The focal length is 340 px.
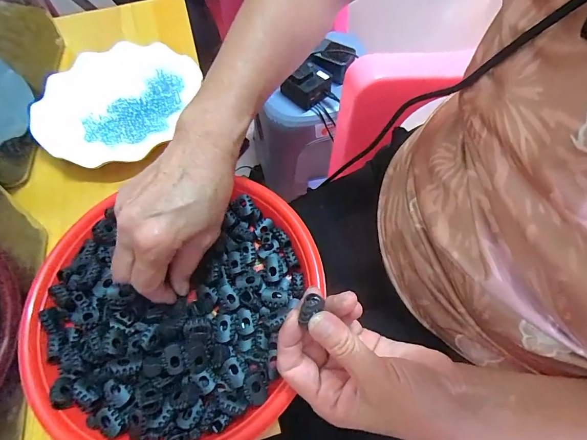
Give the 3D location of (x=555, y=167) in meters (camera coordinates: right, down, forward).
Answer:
(0.143, -0.029, 0.188)

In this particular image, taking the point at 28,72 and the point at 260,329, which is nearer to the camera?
the point at 260,329

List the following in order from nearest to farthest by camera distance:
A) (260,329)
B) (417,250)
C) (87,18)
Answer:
(260,329) → (417,250) → (87,18)

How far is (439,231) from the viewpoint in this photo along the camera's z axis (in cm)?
29.5

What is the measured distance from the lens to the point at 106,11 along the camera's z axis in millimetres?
515

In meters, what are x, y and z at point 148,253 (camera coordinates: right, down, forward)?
(-0.096, 0.022, 0.227)

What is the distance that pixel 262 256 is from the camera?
0.312 metres

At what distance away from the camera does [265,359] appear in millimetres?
268

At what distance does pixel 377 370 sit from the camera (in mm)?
202

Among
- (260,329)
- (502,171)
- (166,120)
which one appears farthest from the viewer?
(166,120)

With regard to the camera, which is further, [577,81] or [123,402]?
[123,402]

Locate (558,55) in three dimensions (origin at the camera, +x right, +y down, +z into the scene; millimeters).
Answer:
(143, -89, 185)

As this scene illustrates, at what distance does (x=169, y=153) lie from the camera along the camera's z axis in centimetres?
25.1

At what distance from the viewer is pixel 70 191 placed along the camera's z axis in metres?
0.406

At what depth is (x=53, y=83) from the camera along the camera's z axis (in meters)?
0.411

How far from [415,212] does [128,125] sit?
32.7 centimetres

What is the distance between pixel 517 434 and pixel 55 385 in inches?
12.53

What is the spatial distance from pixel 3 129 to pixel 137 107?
181mm

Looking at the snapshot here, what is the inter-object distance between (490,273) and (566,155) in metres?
0.108

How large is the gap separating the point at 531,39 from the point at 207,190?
0.716 feet

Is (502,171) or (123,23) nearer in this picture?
(502,171)

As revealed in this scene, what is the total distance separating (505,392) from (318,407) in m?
0.123

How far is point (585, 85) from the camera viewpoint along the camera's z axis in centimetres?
17.4
